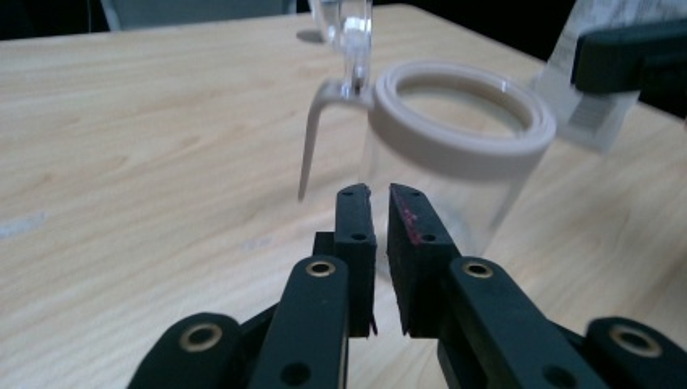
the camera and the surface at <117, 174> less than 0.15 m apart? no
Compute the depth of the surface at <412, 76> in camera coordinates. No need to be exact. It's roughly 0.17 m from the lens.
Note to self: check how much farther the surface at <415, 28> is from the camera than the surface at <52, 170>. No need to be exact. Roughly 0.30 m farther from the camera.
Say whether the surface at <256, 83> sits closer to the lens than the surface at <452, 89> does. no
